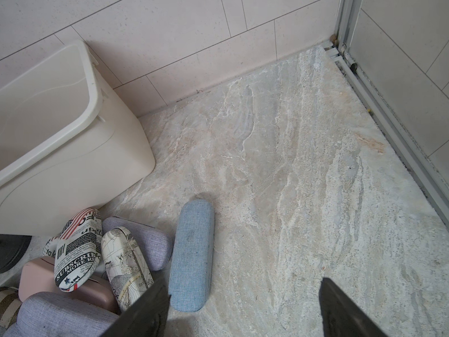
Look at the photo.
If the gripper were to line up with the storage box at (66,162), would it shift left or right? left
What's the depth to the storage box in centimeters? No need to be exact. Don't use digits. thirty centimetres
